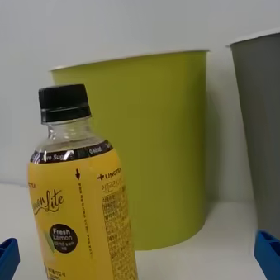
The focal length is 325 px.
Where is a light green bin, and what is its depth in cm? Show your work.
Location: (152, 140)
Opposite edges: (128, 58), (156, 249)
Apparent span = √((156 − 128)² + (249 − 58)²) = 193 px
Real span ≈ 22.7 cm
Depth = focal length × real span / apparent span = 325 × 22.7 / 193 = 38.2 cm
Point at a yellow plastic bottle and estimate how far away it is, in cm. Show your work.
Location: (88, 249)
Opposite edges: (40, 244), (130, 226)
Apparent span = √((130 − 40)² + (244 − 226)²) = 92 px
Real span ≈ 6.0 cm
Depth = focal length × real span / apparent span = 325 × 6.0 / 92 = 21.2 cm
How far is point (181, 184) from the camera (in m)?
0.39
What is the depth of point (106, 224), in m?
0.20
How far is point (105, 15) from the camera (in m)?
0.51
